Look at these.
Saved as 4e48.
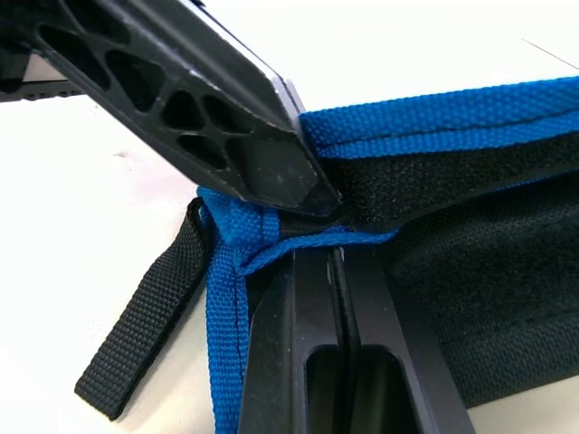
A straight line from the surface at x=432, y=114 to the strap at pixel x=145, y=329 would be 87 millimetres long.
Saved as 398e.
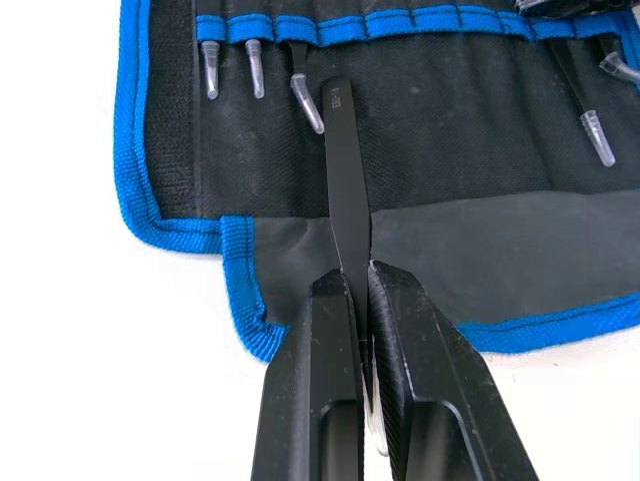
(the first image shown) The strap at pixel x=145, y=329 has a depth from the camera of 96 millimetres.
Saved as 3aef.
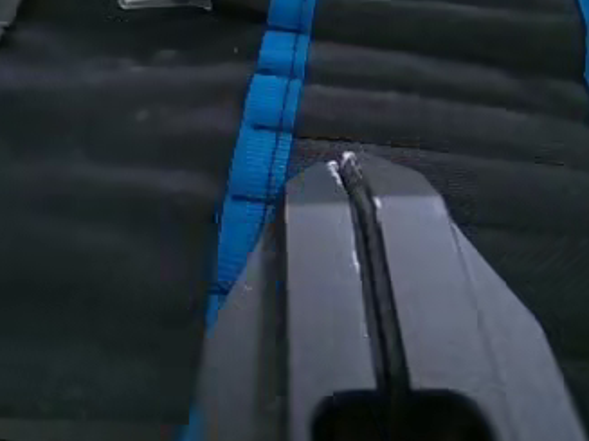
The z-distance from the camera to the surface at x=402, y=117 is 165 millimetres.
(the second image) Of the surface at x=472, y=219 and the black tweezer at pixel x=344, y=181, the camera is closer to the black tweezer at pixel x=344, y=181.
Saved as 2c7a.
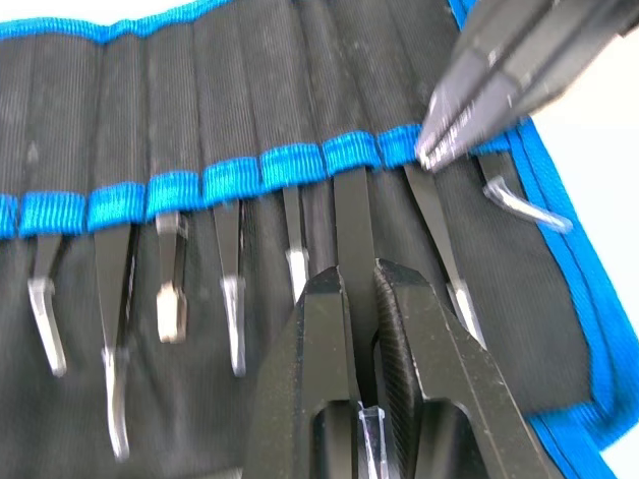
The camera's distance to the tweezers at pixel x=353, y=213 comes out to 110 millimetres.
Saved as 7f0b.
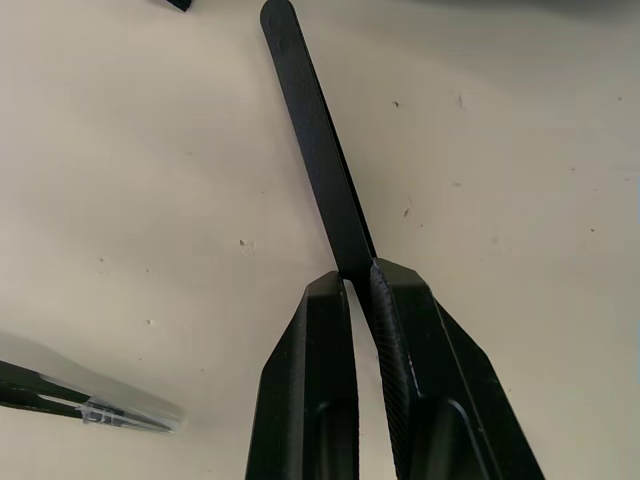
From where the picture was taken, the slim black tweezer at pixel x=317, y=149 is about 98 millimetres away.
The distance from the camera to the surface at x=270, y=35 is 100 millimetres.
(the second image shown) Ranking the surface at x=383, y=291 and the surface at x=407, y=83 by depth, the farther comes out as the surface at x=407, y=83.
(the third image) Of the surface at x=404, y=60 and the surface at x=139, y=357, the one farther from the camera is the surface at x=404, y=60.
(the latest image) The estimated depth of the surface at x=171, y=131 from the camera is 114 millimetres.
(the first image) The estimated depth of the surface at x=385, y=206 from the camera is 74 millimetres.
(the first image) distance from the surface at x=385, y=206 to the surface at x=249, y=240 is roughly 30 millimetres
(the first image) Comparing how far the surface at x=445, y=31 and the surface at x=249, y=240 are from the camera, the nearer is the surface at x=249, y=240.
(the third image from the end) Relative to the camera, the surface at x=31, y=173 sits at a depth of 161 millimetres.
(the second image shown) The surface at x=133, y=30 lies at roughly 149 millimetres from the camera.
